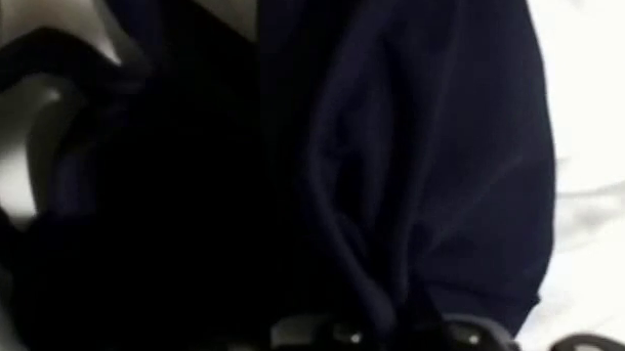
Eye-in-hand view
> Which one is closer up, the spot at (35, 177) or the spot at (495, 339)?
The spot at (495, 339) is closest.
> Which one is closer up, the spot at (602, 132) or the spot at (132, 9)?
The spot at (132, 9) is closest.
> Find the depth of the spot at (97, 18).
That's 21 centimetres.
> How far is the spot at (26, 143) from where the picture was taken?
Roughly 23 centimetres.
> distance from camera to the spot at (12, 86)?
The depth is 22 centimetres.
